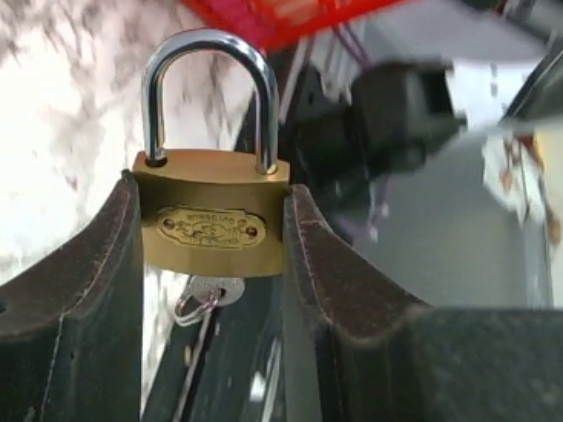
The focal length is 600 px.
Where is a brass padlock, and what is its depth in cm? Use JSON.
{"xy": [209, 203], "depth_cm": 12.7}
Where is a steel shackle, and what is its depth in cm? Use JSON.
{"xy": [203, 39], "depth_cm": 12.7}
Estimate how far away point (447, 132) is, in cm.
45.9
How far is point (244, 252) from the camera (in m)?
0.10
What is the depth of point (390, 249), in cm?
62.0
